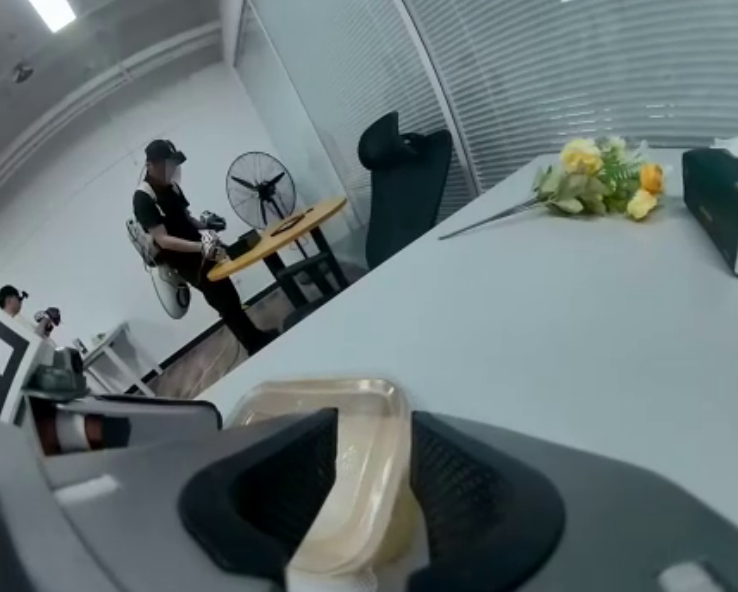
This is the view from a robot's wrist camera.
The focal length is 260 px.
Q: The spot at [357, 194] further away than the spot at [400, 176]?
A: yes
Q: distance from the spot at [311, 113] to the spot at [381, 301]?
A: approximately 5.4 feet
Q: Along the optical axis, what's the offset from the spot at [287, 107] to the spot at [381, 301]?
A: approximately -4.2 feet
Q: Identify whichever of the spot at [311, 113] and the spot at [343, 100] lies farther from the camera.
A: the spot at [311, 113]
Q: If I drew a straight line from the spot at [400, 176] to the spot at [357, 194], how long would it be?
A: approximately 2.7 feet
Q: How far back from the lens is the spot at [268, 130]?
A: approximately 7.3 feet
